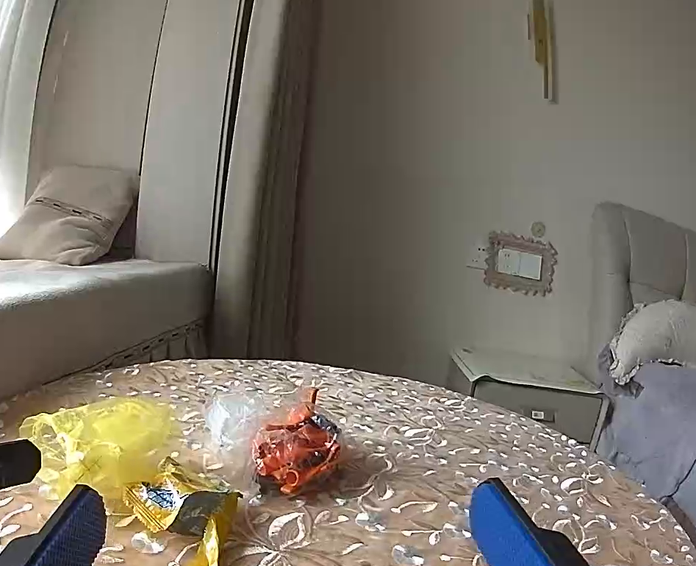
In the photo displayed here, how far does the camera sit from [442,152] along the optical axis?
154.6 centimetres

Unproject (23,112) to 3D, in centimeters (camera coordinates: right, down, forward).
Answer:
(-100.3, -61.6, 111.9)

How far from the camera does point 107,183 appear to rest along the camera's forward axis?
1185 mm

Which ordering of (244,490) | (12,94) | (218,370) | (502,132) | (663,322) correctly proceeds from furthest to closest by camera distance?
(502,132), (663,322), (12,94), (218,370), (244,490)

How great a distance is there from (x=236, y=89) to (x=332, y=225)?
596mm

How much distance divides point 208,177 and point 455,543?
1107 millimetres

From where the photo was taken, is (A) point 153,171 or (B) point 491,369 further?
(B) point 491,369

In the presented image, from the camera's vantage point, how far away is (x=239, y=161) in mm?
1090

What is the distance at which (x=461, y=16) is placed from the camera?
1.49 metres

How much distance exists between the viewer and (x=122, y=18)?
120.3 centimetres

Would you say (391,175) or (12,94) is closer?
(12,94)

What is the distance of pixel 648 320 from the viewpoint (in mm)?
1254

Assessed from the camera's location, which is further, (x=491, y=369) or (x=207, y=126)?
(x=491, y=369)

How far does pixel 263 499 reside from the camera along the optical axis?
334 mm

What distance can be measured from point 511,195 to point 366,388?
1151 mm

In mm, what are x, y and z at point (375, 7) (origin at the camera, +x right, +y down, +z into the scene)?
(137, -1054, 1495)

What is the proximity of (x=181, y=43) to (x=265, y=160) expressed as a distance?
508mm

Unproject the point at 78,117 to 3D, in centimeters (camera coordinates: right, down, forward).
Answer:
(-85.0, -59.1, 123.7)

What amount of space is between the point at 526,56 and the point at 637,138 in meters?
0.53

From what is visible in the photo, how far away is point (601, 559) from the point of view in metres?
0.28

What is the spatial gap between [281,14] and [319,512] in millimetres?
1173

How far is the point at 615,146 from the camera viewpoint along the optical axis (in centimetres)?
149.2

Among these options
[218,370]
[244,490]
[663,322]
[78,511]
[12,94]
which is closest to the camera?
[78,511]
